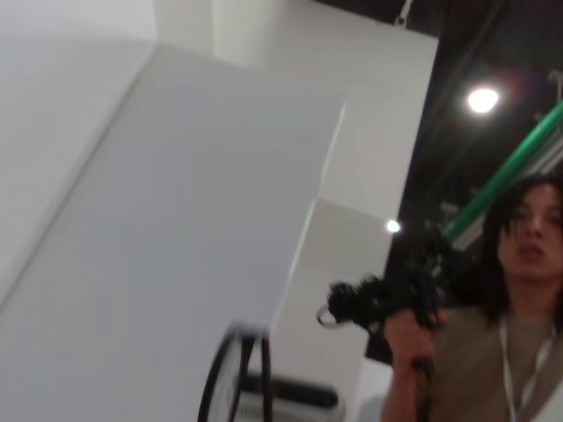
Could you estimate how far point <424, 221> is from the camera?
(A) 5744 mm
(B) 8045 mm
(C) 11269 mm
(A)
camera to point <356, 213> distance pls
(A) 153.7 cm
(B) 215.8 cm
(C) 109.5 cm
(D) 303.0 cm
(B)
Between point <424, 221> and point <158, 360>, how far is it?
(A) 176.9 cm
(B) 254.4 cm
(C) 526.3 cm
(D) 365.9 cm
(C)
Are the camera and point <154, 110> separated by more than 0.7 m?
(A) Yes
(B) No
(A)
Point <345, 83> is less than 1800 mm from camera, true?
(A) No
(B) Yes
(A)
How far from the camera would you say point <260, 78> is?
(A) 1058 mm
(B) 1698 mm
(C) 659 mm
(A)
